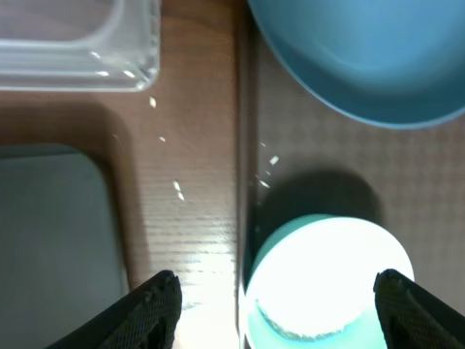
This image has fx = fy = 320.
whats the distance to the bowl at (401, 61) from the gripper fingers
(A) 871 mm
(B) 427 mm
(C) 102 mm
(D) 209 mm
(D)
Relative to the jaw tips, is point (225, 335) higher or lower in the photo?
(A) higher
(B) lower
(B)
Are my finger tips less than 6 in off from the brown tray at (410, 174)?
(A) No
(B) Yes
(A)
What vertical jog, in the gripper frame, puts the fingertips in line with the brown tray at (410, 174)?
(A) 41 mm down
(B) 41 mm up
(A)
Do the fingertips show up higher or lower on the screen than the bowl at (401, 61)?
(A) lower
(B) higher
(A)
